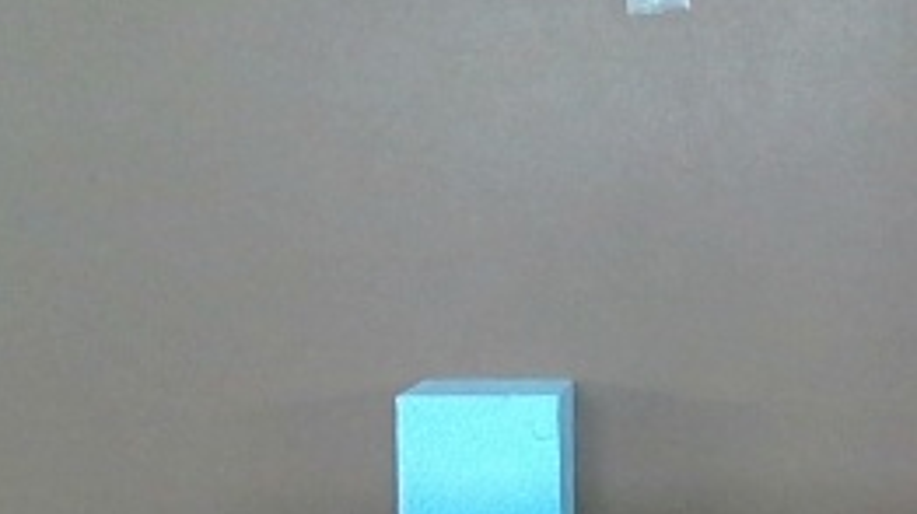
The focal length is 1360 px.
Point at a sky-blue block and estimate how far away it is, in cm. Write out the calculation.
Location: (484, 449)
Endpoints: (397, 468), (572, 468)
Size in pixels = 572 - 397 = 175 px
Physical size: about 6.3 cm
Distance = focal length * physical size / size in pixels = 1360 * 6.3 / 175 = 49.0 cm
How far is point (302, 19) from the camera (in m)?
0.520
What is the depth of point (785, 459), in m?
0.545
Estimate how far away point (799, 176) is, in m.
0.527
